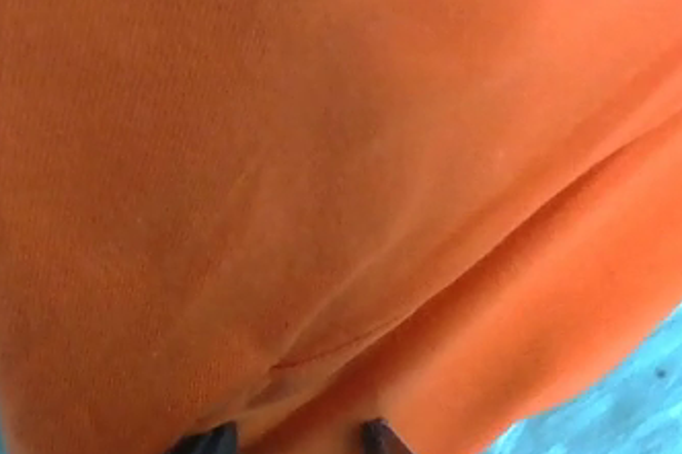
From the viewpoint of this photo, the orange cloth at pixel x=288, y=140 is 10.3 centimetres away.
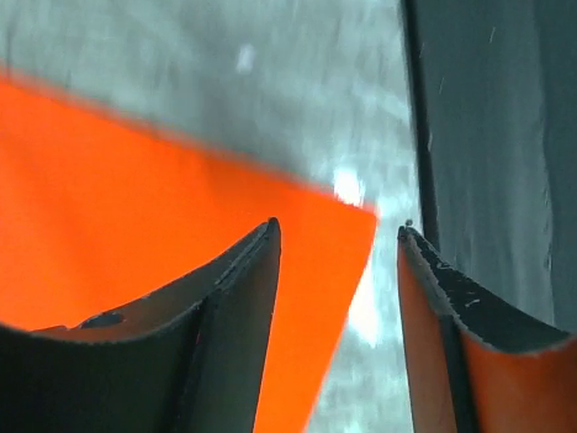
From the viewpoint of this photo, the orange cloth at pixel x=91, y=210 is 19.9 centimetres away.
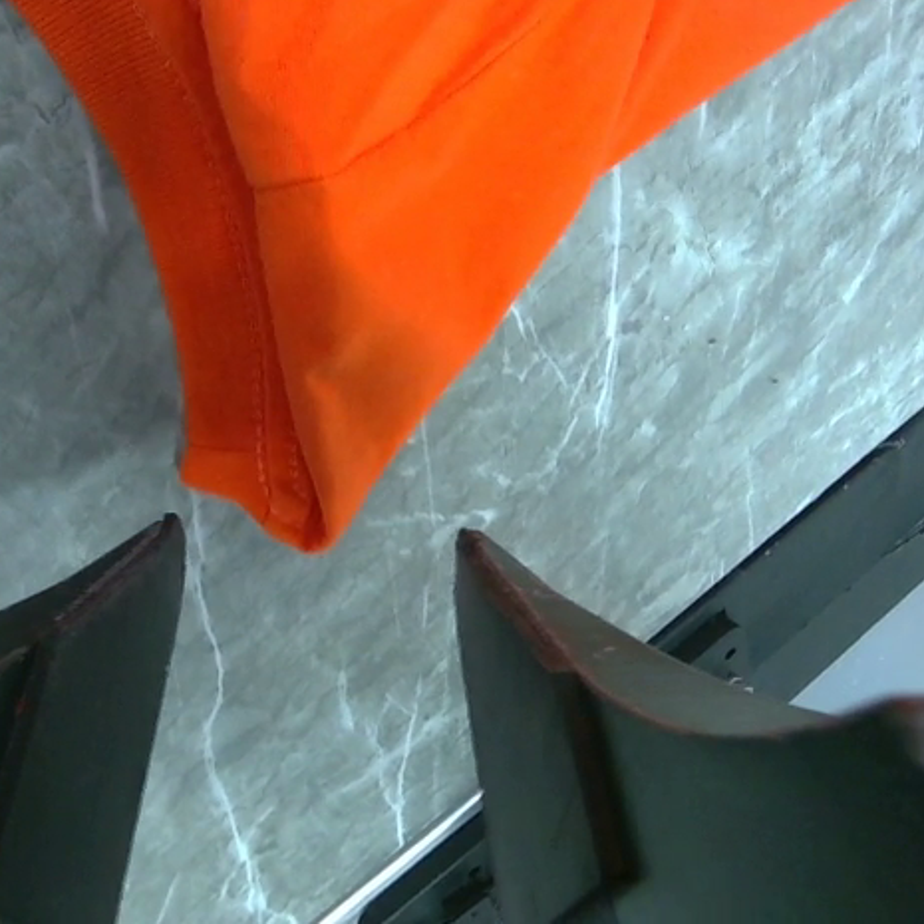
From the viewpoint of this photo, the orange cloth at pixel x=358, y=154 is 13.4 centimetres away.
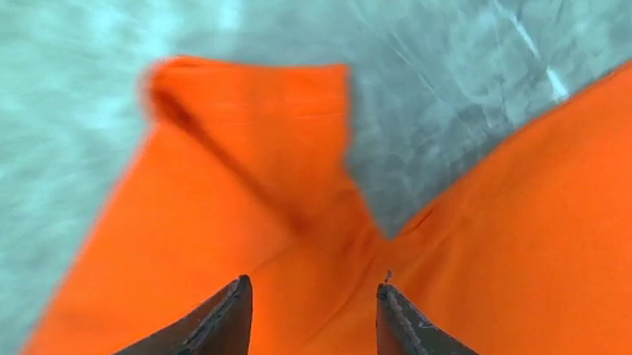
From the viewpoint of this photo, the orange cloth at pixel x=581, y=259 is 19.6 centimetres away.
